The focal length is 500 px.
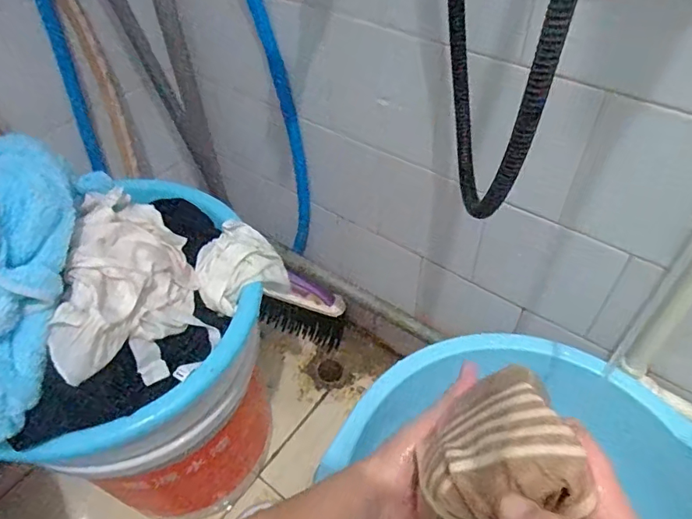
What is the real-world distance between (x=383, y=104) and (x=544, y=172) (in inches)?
7.85

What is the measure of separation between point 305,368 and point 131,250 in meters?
0.498

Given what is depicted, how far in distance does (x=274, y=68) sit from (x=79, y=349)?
0.398 m

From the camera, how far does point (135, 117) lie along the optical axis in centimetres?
72.8

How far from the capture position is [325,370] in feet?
2.996

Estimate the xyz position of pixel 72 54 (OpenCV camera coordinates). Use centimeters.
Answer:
(-35.2, -26.3, 64.5)

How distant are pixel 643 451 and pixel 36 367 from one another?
54.6cm

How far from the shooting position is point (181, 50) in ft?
2.301

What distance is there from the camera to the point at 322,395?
2.923 feet

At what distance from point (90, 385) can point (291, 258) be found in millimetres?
502

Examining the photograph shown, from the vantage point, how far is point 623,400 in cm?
49.3

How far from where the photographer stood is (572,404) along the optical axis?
519 millimetres

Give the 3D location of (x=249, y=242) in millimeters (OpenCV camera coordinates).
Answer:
(-107, -19, 558)

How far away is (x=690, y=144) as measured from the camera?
404 millimetres

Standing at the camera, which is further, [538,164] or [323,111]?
[323,111]

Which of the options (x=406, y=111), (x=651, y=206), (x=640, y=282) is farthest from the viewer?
(x=406, y=111)

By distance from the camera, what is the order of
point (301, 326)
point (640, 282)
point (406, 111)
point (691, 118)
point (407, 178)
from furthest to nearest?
point (301, 326), point (407, 178), point (406, 111), point (640, 282), point (691, 118)

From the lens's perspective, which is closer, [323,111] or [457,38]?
[457,38]

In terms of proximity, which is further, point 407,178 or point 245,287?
point 407,178

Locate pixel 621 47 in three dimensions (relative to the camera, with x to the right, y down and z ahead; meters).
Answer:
(0.216, -0.166, 0.394)

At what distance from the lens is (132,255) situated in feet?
1.560

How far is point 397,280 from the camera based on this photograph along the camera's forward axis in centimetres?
77.7

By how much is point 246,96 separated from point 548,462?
69.2cm
